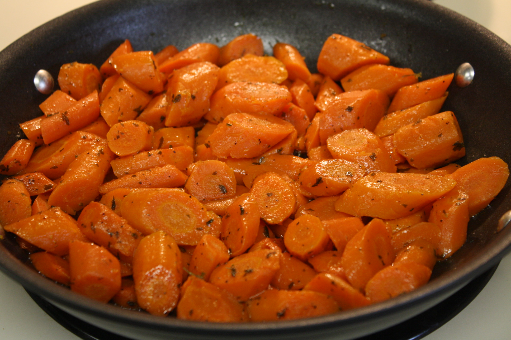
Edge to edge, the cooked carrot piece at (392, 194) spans 0.022 meters.
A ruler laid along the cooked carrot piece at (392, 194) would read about 0.061 meters.
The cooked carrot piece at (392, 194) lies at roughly 0.278 meters from the camera.
